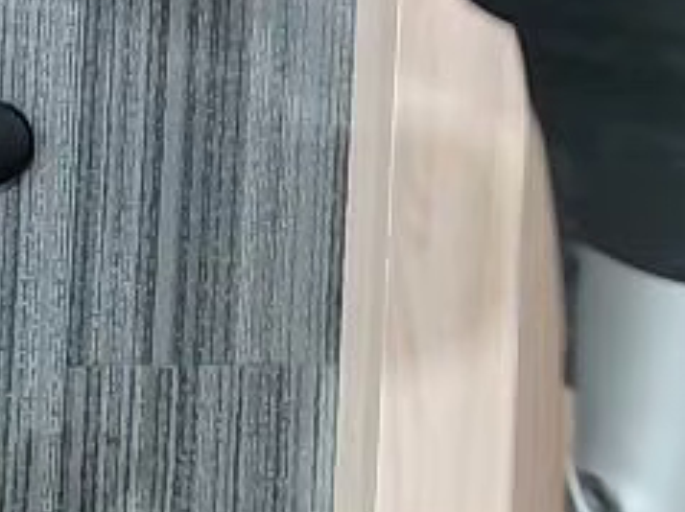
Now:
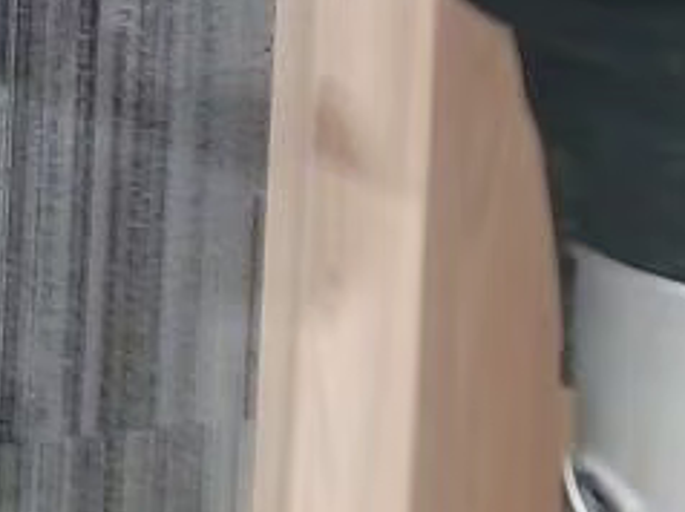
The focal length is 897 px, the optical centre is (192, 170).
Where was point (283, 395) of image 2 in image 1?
[369, 332]
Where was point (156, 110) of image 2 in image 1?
[233, 30]
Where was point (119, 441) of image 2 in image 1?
[193, 374]
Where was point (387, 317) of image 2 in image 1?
[484, 253]
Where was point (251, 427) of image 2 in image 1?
[336, 371]
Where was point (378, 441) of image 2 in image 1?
[475, 388]
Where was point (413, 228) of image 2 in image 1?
[513, 157]
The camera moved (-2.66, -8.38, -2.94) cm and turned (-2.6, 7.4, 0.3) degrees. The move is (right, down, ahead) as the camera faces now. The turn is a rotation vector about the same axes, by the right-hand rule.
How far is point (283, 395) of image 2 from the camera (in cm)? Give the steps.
Same point in image 1: (369, 332)
Lens distortion: small
Corrected for the turn = (369, 332) rotated by (2.6, -7.4, -0.3) degrees = (251, 287)
Parallax in y = 287 - 395 = -108 px
Pixels from centre = 287 - 170 = 117 px
Depth = (focal length * move down - pixels from centre * move ahead) / parallax = (897 * (-8.38) - 117 * (-2.94)) / (-108) = (-7516.86 - (-343.98)) / (-108) = -7172.88 / (-108) = 66.4 cm
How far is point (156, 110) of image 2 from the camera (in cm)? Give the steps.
Same point in image 1: (233, 30)
Lens distortion: small
Corrected for the turn = (233, 30) rotated by (2.6, -7.4, -0.3) degrees = (116, -12)
Parallax in y = -12 - 110 = -122 px
Pixels from centre = -12 - 170 = -182 px
Depth = (focal length * move down - pixels from centre * move ahead) / parallax = (897 * (-8.38) - (-182) * (-2.94)) / (-122) = (-7516.86 - 535.08) / (-122) = -8051.94 / (-122) = 66.0 cm
